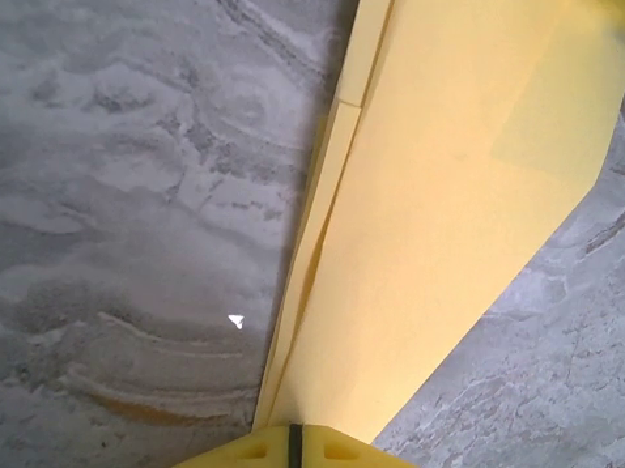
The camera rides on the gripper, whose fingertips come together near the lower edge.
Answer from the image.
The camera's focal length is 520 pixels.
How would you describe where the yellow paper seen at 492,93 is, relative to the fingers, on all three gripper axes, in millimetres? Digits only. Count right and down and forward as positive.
[+38, -59, +34]
